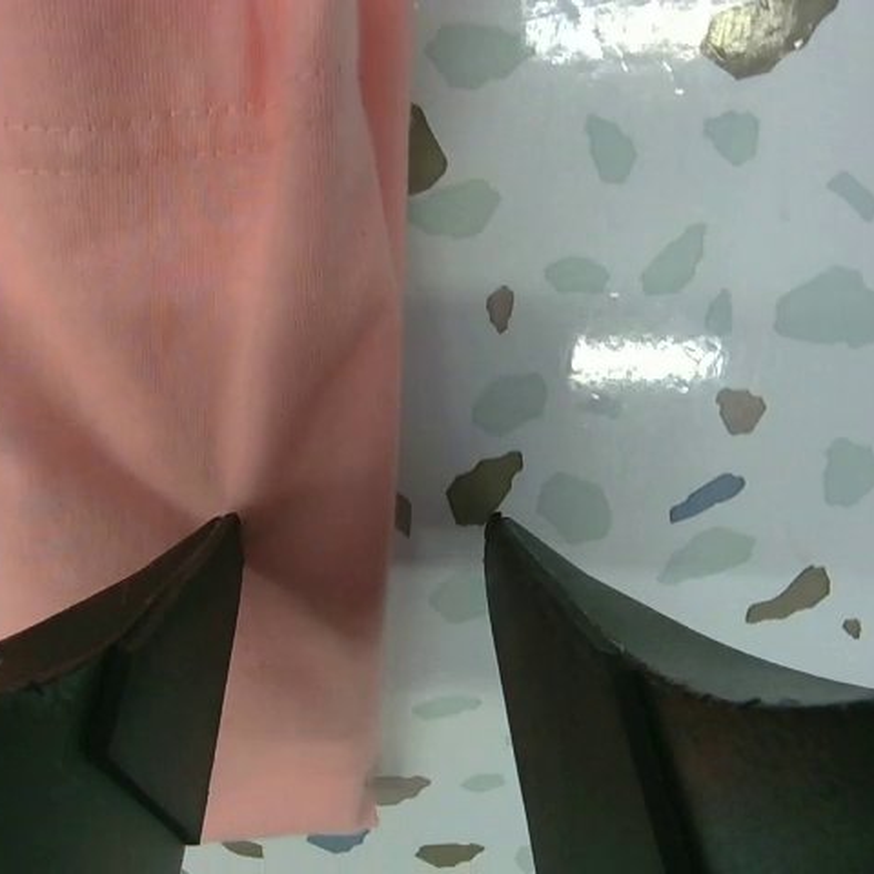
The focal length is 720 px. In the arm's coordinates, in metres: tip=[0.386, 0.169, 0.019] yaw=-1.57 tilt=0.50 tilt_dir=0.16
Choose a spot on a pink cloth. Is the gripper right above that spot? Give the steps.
Pink cloth: pixel (88, 235)
Where the gripper would land: (362, 529)
Error right in the picture ≈ -0.053 m
Error up in the picture ≈ 0.060 m
Picture right, in the arm's axes = (cos(yaw), sin(yaw)) = (cos(-1.57), sin(-1.57)) = (0.001, -1.000)
Picture up, in the arm's axes = (-sin(yaw), cos(yaw)) = (1.000, 0.001)
Move = error right × picture right + error up × picture up = -0.053 × (0.001, -1.000) + 0.060 × (1.000, 0.001) = (0.060, 0.053) m
New position = tip + move = (0.386, 0.169) + (0.060, 0.053) = (0.446, 0.222) m
Length of the move = √(0.060² + 0.053²) = 0.080 m
Lined up (within 0.02 m)? 0.080 ≥ 0.02, so no
